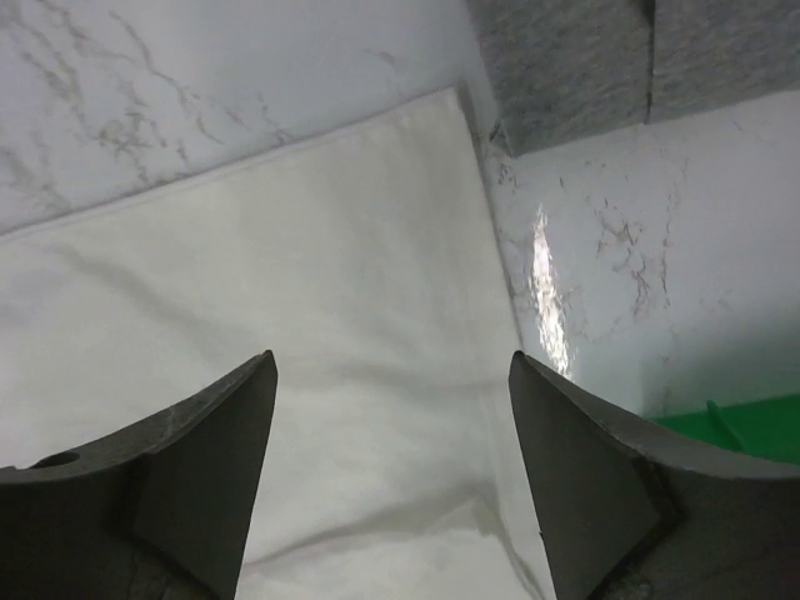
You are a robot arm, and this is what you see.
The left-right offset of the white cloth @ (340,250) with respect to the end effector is 0.025 m to the left.
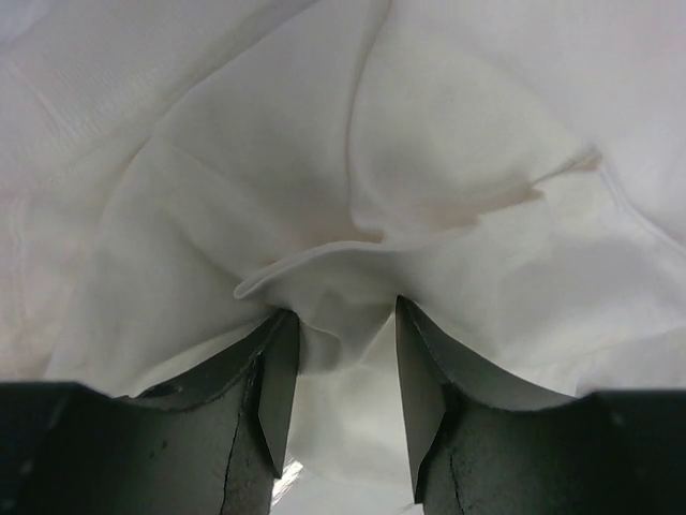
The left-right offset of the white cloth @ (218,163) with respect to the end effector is 0.036 m to the left.
